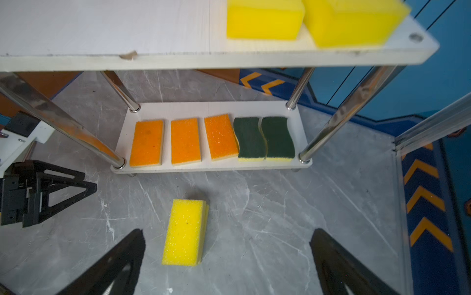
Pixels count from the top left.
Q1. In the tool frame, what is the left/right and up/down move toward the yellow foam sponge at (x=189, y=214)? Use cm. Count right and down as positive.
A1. (-9.4, 20.1)

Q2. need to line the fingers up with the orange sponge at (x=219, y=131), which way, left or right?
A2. left

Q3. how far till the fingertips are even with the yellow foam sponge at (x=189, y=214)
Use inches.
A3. 7.8

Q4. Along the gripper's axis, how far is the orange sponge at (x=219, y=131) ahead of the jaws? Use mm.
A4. 336

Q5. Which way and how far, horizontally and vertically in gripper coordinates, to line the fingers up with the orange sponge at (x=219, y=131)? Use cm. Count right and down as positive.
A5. (-3.2, 7.6)

